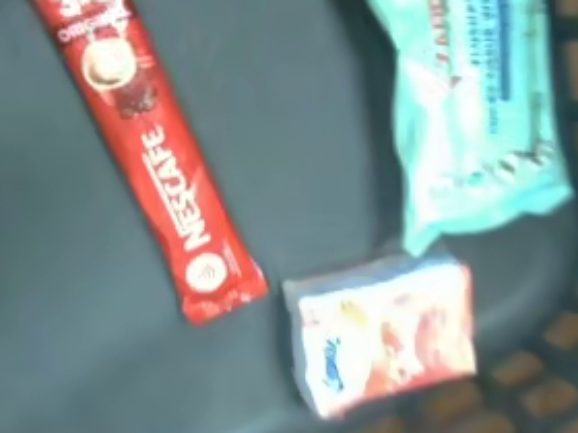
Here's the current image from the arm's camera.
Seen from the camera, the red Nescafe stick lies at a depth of 0.245 m.
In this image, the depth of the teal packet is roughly 0.264 m.
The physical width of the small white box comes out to 0.055 m.
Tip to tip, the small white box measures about 0.078 m.
